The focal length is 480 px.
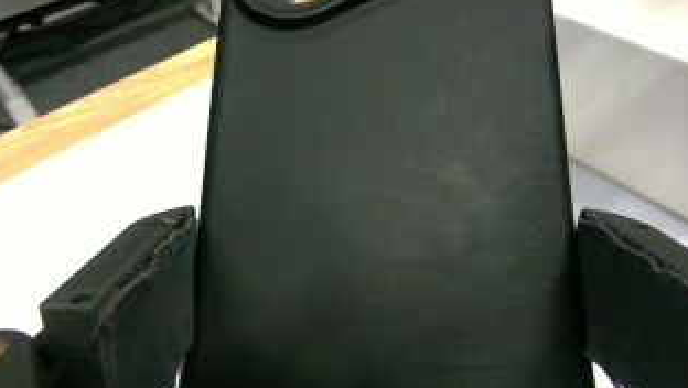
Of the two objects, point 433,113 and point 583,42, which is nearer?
point 433,113

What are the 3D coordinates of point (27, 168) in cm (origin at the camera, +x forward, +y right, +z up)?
(38.6, -25.7, 2.0)

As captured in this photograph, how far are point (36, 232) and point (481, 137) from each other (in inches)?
12.56

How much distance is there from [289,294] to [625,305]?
0.178 ft

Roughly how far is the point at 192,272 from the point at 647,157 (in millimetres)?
293

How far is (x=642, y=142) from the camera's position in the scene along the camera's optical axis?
0.284m

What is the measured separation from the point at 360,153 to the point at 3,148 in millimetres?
432

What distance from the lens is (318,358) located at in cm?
7.8

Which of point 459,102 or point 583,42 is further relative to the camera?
point 583,42

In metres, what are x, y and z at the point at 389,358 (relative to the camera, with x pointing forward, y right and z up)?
(0.078, 0.007, -0.027)

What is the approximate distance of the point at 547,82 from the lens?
95 millimetres

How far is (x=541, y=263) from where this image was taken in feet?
0.274

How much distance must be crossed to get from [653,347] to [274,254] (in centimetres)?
6.1

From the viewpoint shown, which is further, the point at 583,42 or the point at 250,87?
the point at 583,42

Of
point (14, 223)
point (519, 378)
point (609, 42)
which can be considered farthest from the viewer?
point (14, 223)

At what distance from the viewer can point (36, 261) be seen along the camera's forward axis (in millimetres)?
294

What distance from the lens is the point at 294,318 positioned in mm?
80

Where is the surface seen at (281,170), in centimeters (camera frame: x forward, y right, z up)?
(8.8, -1.2, 0.4)

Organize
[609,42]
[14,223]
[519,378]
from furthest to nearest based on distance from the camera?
[14,223] > [609,42] > [519,378]

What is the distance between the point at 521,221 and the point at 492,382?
0.028 metres

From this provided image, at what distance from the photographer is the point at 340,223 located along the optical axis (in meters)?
0.085

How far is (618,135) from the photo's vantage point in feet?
0.965

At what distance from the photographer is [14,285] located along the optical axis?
0.924 ft
